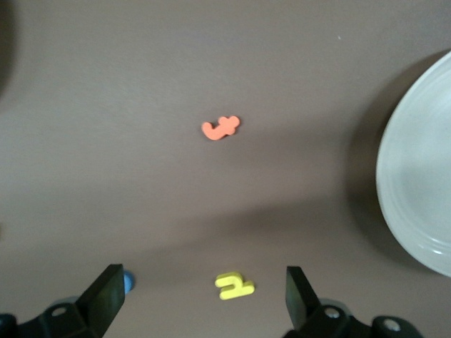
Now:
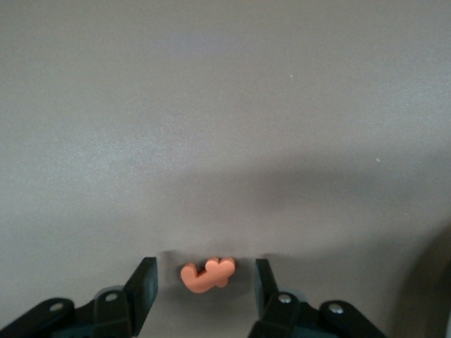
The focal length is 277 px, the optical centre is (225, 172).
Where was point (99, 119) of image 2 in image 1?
[135, 22]
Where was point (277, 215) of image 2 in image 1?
[266, 85]
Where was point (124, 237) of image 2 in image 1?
[161, 109]
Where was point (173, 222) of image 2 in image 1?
[194, 95]
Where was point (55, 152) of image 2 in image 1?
[105, 51]
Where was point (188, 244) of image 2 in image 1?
[205, 110]
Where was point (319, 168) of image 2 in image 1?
[295, 48]
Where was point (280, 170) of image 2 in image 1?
[267, 51]
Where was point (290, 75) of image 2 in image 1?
out of view
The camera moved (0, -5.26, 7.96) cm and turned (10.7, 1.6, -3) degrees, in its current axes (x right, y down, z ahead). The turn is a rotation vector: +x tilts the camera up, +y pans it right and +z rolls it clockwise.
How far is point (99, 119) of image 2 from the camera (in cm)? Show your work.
Match in image 1: (135, 22)
Lens distortion: small
Without the rotation = (135, 22) rotated by (-10.7, -1.6, 3) degrees = (140, 78)
Shift in x = 140 − 99 = 41 px
Pixels from centre = 140 − 225 = -85 px
Depth = (focal length × move right − pixels from centre × move ahead) / shift = (277 × 0 − (-85) × 7.96) / 41 = (0 − (-676.6)) / 41 = 676.6 / 41 = 16.5 cm
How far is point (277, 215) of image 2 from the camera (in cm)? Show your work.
Match in image 1: (266, 85)
Lens distortion: small
Without the rotation = (266, 85) rotated by (-10.7, -1.6, 3) degrees = (260, 141)
Shift in y = 141 − 215 = -74 px
Pixels from centre = 141 − 172 = -31 px
Depth = (focal length × move down − pixels from centre × move ahead) / shift = (277 × (-5.26) − (-31) × 7.96) / (-74) = (-1457.02 − (-246.76)) / (-74) = -1210.26 / (-74) = 16.4 cm
